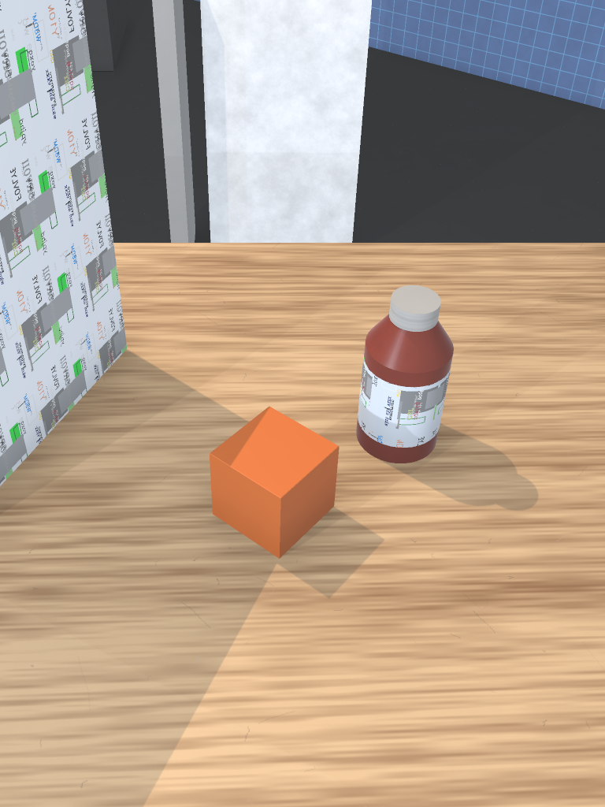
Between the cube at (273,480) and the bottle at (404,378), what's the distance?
About 10.5 cm, straight-line.

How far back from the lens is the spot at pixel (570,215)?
249.6 cm.

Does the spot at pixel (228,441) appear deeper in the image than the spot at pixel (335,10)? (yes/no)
no

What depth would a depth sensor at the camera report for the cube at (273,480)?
About 49.7 cm.

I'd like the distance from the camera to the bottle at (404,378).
The depth is 53.6 cm.

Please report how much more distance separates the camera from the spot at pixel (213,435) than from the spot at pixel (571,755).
The spot at pixel (213,435) sits 16.0 cm further back.

